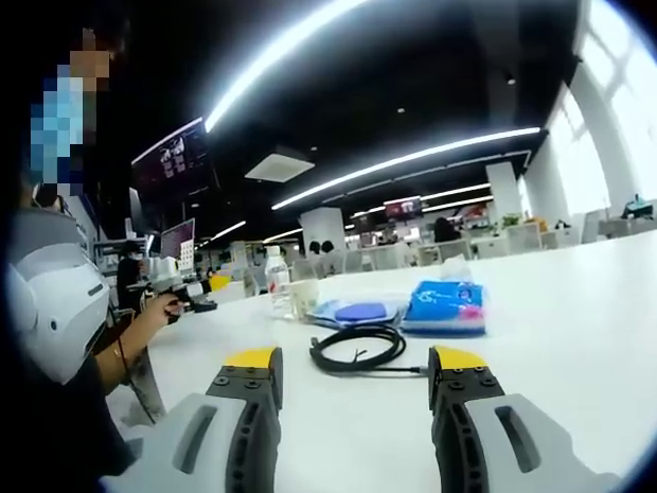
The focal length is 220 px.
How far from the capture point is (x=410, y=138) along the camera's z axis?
11.199ft

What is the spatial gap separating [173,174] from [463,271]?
1.230 meters

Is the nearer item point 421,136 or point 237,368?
point 237,368

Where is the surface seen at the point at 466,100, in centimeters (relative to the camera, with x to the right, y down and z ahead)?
(191.5, -213.7, 225.6)

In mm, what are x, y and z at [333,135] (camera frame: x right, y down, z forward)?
(45, -1768, 3265)

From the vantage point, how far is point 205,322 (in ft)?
1.901

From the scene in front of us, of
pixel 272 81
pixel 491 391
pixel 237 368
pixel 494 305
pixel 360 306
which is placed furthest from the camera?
pixel 272 81

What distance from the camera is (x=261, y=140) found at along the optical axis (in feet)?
10.306

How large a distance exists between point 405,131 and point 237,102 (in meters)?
2.626

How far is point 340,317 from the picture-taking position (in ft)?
1.438

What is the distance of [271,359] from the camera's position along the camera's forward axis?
0.094 metres

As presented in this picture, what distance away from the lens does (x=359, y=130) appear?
125.59 inches

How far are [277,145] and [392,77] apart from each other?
2068 millimetres

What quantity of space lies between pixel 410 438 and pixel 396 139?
4.052m

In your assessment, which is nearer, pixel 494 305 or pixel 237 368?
pixel 237 368

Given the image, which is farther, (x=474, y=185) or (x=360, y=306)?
(x=474, y=185)

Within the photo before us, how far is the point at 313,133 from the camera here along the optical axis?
3.164m

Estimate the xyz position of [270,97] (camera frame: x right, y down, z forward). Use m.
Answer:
(-0.758, -1.831, 2.261)

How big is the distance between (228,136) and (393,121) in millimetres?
2519

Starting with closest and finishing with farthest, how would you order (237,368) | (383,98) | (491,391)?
(491,391) → (237,368) → (383,98)

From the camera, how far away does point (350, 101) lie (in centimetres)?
250.1

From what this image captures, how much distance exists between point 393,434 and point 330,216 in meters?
5.274

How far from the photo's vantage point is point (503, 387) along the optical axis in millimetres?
123
